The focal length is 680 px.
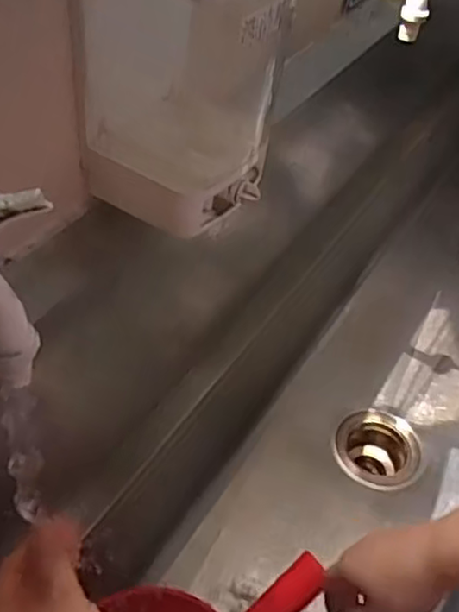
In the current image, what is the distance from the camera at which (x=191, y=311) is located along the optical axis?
3.447 ft

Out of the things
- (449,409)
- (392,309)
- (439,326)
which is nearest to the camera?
(449,409)

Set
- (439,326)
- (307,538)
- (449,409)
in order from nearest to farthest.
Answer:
(307,538) < (449,409) < (439,326)

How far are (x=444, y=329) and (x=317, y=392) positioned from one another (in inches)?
8.73

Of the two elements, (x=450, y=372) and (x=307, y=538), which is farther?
(x=450, y=372)

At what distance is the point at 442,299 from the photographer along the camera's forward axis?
1.106m

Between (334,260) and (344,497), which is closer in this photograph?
(344,497)

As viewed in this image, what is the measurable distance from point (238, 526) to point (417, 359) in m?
0.382

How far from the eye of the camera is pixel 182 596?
0.647m

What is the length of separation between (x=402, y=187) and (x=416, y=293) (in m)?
0.192

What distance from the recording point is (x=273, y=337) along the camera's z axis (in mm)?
1112

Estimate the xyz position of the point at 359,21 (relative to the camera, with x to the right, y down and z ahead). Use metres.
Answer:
(0.152, -0.332, 0.767)

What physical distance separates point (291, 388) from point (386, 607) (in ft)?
1.811

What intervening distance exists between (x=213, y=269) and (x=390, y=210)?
0.333m

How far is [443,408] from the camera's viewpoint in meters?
0.962

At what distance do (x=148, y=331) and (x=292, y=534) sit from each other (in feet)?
1.194

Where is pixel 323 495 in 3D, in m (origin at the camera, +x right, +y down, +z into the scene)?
(0.119, 0.237, 0.878)

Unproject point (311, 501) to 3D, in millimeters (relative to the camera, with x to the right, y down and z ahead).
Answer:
(101, 242, 863)

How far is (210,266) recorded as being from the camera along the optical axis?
1056 mm

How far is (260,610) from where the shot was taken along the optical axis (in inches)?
25.39

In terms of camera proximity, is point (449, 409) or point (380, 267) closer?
point (449, 409)

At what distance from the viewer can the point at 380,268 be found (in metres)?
1.202

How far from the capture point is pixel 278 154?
1278mm
